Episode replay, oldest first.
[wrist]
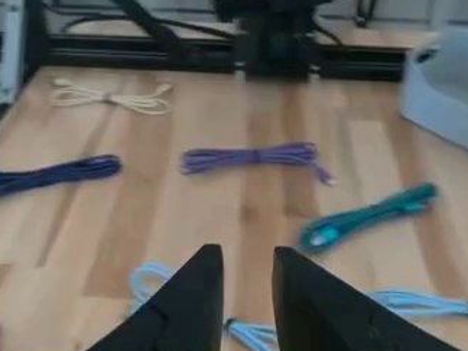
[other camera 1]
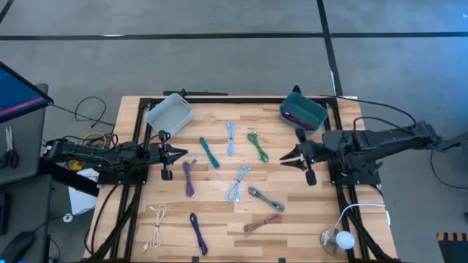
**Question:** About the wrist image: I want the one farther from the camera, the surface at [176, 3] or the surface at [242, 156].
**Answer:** surface at [176, 3]

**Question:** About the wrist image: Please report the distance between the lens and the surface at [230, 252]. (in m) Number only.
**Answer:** 0.451

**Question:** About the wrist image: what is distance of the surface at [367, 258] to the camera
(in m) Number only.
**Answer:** 0.452

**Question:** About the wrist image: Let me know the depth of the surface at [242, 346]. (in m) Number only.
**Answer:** 0.377

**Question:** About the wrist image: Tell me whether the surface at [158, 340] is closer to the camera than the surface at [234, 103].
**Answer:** Yep

